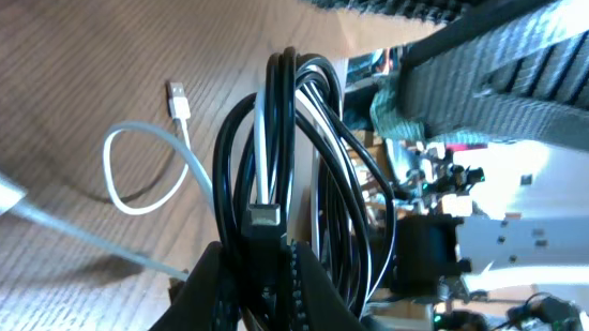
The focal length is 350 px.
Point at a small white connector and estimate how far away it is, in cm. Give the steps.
Position in the image: (178, 104)
Endpoints: (177, 83), (180, 119)
Apparent size = sqrt((180 - 177)^2 + (119 - 83)^2) = 36 px
True size ≈ 2.7 cm
Depth = focal length * true size / apparent size = 350 * 2.7 / 36 = 26.3 cm
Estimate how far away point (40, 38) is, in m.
0.171
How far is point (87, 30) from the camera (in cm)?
19.6
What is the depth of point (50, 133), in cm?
16.9
